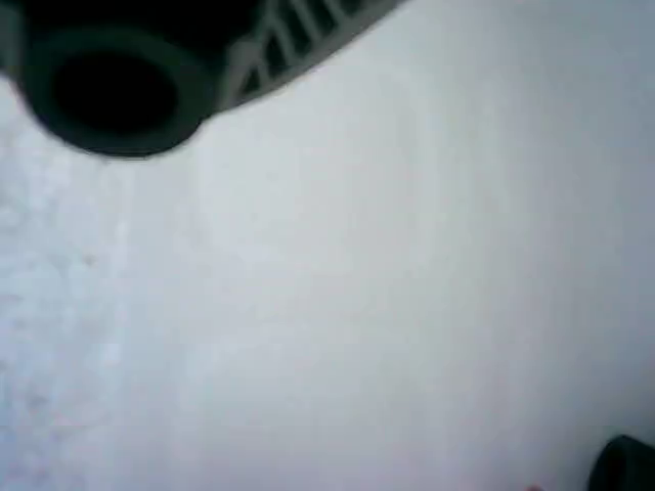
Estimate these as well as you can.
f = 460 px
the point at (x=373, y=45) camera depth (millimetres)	201
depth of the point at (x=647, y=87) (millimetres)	203
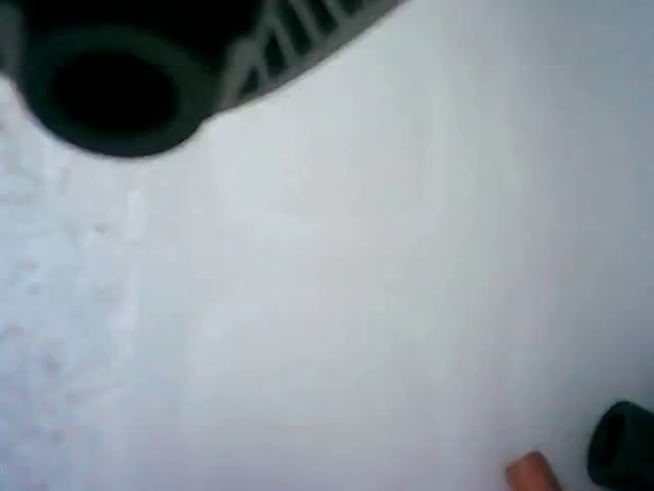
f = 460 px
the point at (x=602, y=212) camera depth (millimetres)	223
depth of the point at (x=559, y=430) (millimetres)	260
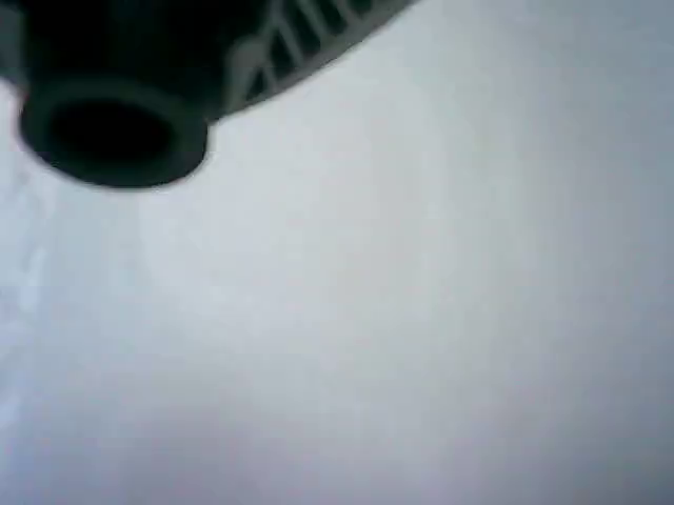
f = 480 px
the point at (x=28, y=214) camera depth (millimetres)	203
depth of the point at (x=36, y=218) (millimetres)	203
